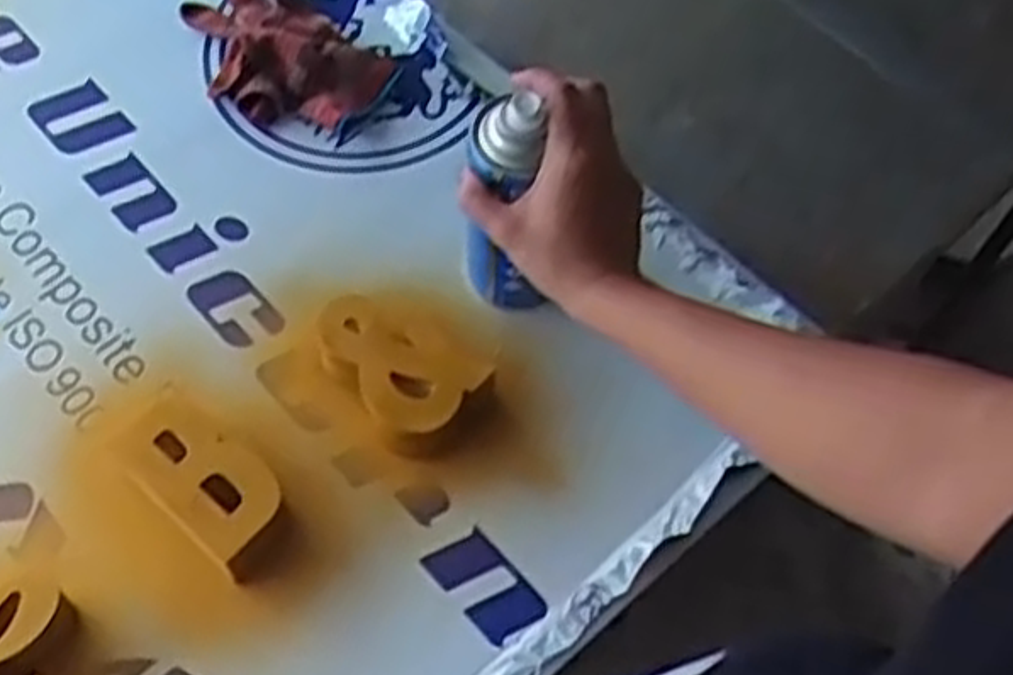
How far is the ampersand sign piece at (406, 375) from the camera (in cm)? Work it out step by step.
Opposite edges: (335, 299), (458, 429)
Physical span ≈ 11.6 cm
Span in the image = √((458 − 335)² + (429 − 299)²) = 179 px
Focal length ≈ 1170 px
Depth = focal length × physical span ÷ span in the image = 1170 × 11.6 ÷ 179 = 75.8 cm
